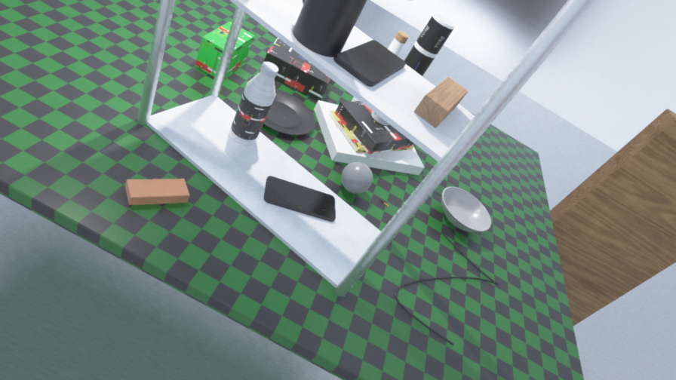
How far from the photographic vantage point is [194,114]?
2.866 feet

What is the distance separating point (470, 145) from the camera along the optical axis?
0.519m

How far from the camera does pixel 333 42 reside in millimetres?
590

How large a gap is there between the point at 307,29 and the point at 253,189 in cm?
32.8

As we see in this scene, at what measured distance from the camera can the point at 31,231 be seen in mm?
1504

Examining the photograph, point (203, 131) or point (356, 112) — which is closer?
point (203, 131)

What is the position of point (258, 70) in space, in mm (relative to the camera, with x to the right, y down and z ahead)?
(-202, -304, 1112)

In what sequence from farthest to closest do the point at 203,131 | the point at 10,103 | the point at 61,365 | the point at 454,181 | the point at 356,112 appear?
the point at 61,365
the point at 454,181
the point at 356,112
the point at 203,131
the point at 10,103

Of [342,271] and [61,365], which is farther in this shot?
[61,365]

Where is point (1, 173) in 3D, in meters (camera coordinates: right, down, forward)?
(-0.474, -0.023, 0.617)

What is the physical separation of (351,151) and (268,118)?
199 mm

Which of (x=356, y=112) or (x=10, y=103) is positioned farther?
(x=356, y=112)

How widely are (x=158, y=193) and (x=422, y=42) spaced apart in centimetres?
59.8

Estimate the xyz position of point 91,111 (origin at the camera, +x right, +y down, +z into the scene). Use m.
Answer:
(-0.433, -0.137, 0.770)

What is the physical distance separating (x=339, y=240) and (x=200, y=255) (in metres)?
0.258

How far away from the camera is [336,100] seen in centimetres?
118.3

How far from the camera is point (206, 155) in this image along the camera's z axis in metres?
0.810

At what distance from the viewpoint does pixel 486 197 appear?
1185 mm

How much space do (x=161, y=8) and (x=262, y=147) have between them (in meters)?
0.322

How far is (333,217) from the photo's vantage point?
83.6 centimetres

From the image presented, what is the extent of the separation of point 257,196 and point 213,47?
38.8cm

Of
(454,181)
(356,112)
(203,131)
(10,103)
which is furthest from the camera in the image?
(454,181)

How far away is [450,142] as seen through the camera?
1.936ft
